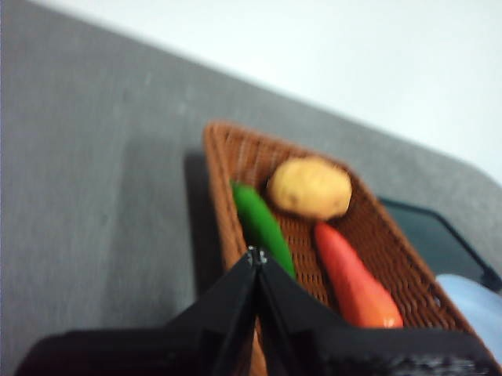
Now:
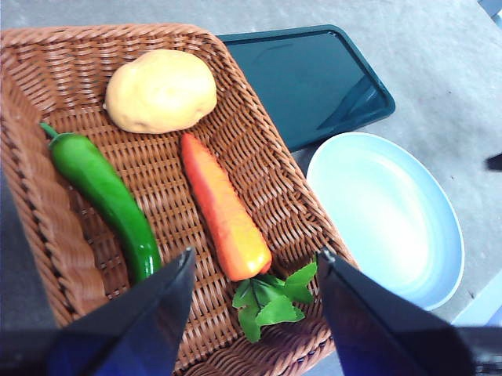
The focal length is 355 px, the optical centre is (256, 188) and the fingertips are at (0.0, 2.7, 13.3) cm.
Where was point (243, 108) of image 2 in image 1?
[372, 214]
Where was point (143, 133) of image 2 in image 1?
[288, 212]
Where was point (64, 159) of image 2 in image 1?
[238, 196]
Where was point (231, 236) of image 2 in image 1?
[364, 292]
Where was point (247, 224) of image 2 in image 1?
[379, 290]
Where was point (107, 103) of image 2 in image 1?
[271, 182]
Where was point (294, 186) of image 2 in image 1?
[422, 278]
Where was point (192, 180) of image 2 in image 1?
[324, 250]
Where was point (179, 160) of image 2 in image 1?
[310, 239]
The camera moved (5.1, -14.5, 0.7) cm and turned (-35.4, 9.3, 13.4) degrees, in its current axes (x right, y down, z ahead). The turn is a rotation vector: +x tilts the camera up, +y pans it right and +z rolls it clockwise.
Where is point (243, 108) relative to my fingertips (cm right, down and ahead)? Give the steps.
Match in image 1: (372, 214)
Lens distortion: small
Corrected for the turn = (372, 214) rotated by (35.4, -9.3, -13.4) degrees = (299, -48)
Shift in y = -48 - 108 = -156 px
Pixels from centre = -48 - 188 = -236 px
Depth = (focal length · move down - pixels from centre · move ahead) / shift = (355 · (-14.5) - (-236) · 0.7) / (-156) = (-5147.5 - (-165.2)) / (-156) = -4982.3 / (-156) = 31.9 cm
Right of the camera = (x - centre x) · depth / focal length = (243 - 256) · 31.9 / 355 = -1.2 cm
Down from the camera = (y - centre y) · depth / focal length = (108 - 188) · 31.9 / 355 = -7.2 cm
Offset = (right, down, depth) - fingertips = (-1.2, -7.2, 31.9) - (0.0, 2.7, 13.3) = (-1.2, -9.9, 18.6) cm
Is that point where the fingertips would close? no
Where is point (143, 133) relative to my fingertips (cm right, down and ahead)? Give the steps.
Match in image 1: (288, 212)
Lens distortion: small
Corrected for the turn = (288, 212) rotated by (35.4, -9.3, -13.4) degrees = (205, -30)
Shift in y = -30 - 133 = -163 px
Pixels from centre = -30 - 188 = -218 px
Depth = (focal length · move down - pixels from centre · move ahead) / shift = (355 · (-14.5) - (-218) · 0.7) / (-163) = (-5147.5 - (-152.6)) / (-163) = -4994.9 / (-163) = 30.6 cm
Right of the camera = (x - centre x) · depth / focal length = (143 - 256) · 30.6 / 355 = -9.7 cm
Down from the camera = (y - centre y) · depth / focal length = (133 - 188) · 30.6 / 355 = -4.7 cm
Offset = (right, down, depth) - fingertips = (-9.7, -4.7, 30.6) - (0.0, 2.7, 13.3) = (-9.7, -7.4, 17.3) cm
Is that point where the fingertips would close? no
